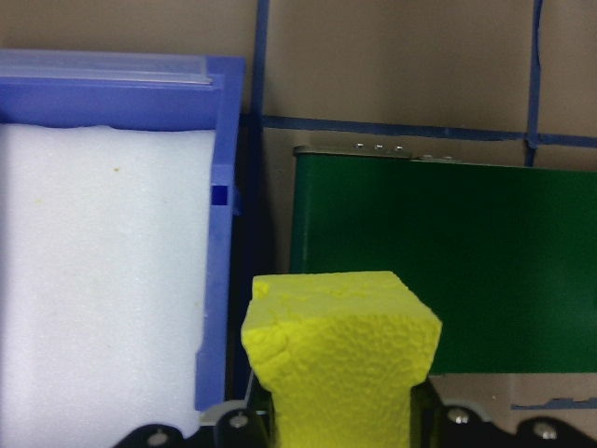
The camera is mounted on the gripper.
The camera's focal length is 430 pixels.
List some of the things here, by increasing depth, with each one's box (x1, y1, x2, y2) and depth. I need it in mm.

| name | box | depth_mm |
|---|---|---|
| blue plastic bin | [0, 49, 244, 411] | 282 |
| green box | [291, 147, 597, 373] | 306 |
| white foam sheet | [0, 125, 215, 448] | 316 |

